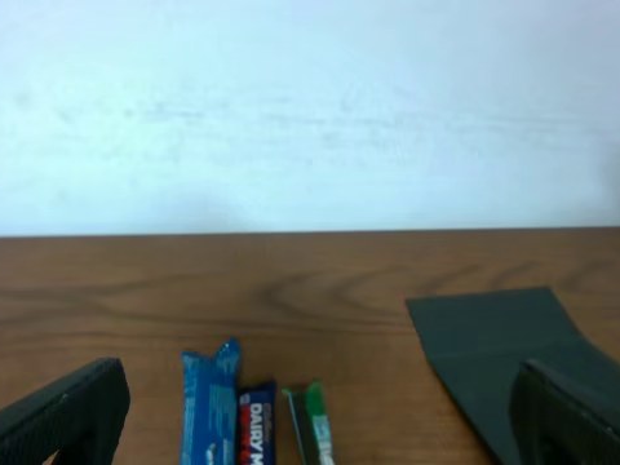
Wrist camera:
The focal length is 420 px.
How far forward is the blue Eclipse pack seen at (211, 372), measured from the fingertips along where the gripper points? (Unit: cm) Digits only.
21.0
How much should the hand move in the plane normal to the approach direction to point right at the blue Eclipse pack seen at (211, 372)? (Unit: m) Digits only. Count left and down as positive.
[+0.093, +0.204]
